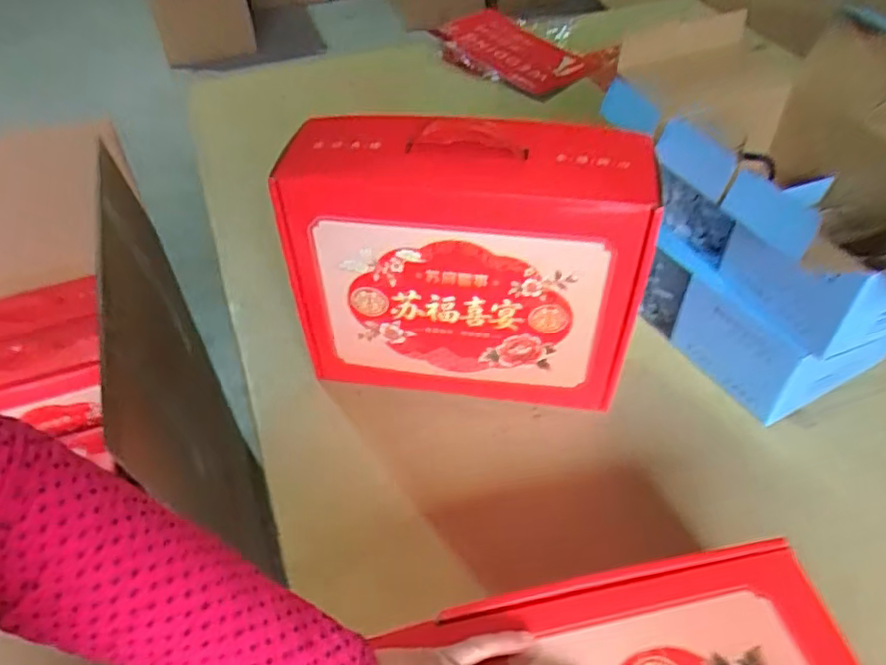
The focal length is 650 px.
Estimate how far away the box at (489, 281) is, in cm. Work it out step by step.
Edges: (272, 206), (663, 206)
Actual span ≈ 40.5 cm
Span in the image = 663 - 272 = 391 px
Distance = focal length · actual span / span in the image = 650 · 40.5 / 391 = 67.3 cm
